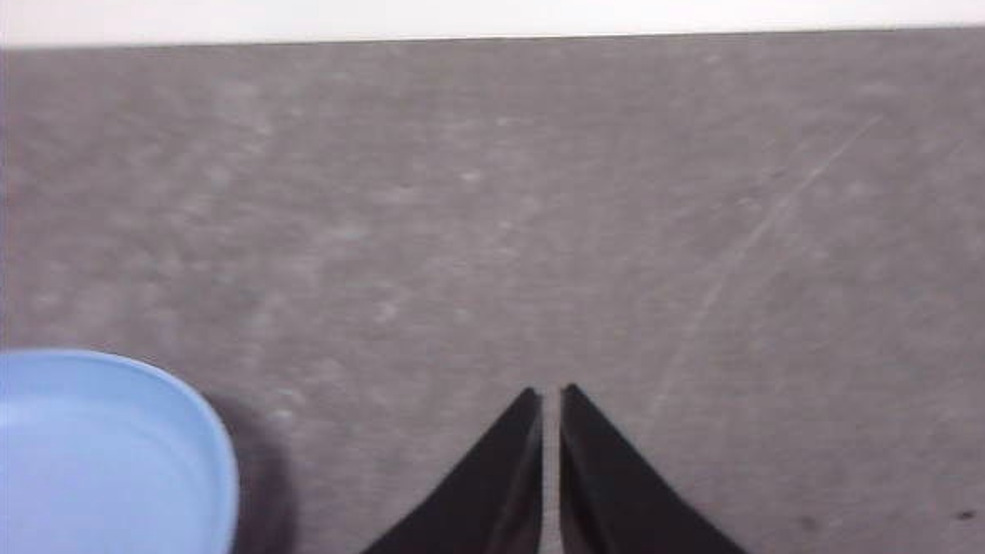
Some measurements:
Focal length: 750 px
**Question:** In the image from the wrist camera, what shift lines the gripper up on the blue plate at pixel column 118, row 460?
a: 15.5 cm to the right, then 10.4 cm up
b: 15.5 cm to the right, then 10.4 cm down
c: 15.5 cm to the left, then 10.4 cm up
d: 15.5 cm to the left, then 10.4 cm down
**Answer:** d: 15.5 cm to the left, then 10.4 cm down

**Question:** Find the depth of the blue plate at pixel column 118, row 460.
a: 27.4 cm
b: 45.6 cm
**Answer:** a: 27.4 cm

